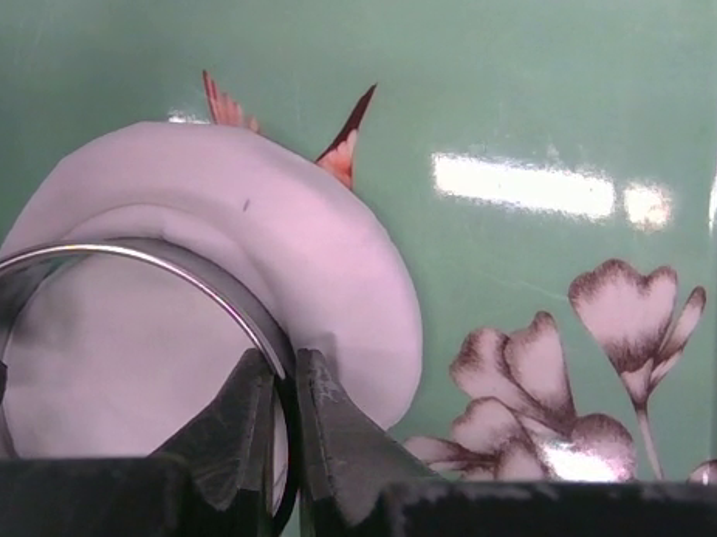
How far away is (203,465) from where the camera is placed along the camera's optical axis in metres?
0.082

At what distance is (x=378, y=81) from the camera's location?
0.153m

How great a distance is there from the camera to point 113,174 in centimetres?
15.0

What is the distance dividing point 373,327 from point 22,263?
0.080 m

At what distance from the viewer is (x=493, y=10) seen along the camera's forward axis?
150 mm

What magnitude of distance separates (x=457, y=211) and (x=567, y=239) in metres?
0.025

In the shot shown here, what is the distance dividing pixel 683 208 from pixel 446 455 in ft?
0.256

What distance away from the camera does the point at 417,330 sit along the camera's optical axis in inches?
6.18

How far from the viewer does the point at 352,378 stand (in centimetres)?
15.6

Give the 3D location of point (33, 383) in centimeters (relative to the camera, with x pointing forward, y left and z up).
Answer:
(16.0, 8.0, -2.8)

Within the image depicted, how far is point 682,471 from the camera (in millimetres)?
164

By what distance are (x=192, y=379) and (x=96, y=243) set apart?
0.039 meters

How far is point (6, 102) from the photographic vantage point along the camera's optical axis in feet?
0.507

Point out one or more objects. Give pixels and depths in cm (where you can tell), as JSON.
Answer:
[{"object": "flattened dough", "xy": [318, 229], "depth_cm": 15.0}, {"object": "green tray", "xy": [558, 59], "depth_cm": 15.2}, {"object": "ring cutter", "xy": [109, 246]}]

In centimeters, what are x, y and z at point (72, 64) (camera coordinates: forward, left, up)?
(15.3, 6.8, 4.9)
